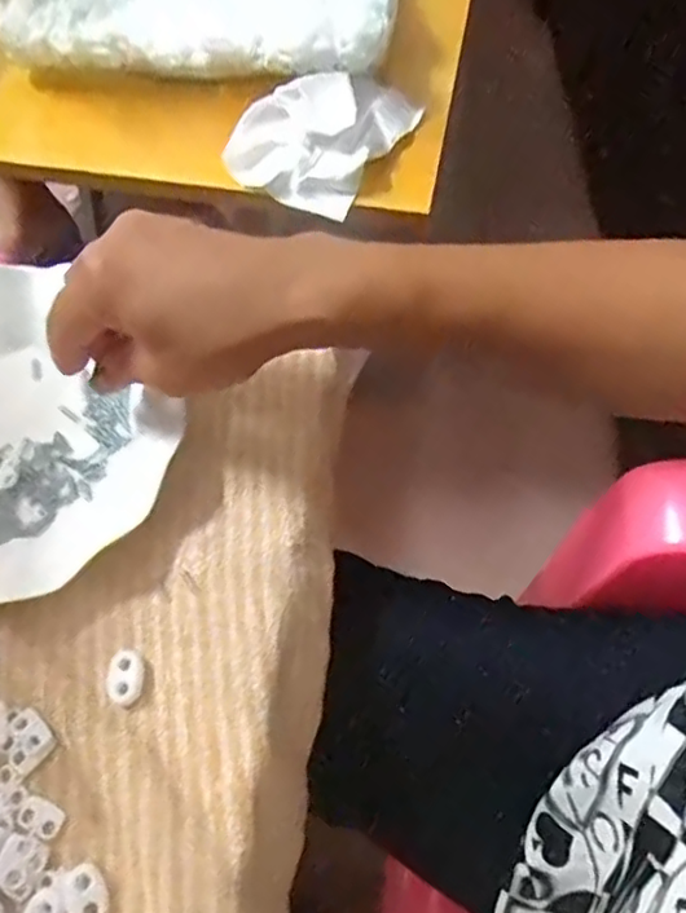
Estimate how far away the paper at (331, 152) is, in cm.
44.4
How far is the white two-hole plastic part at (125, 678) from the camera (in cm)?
31.6
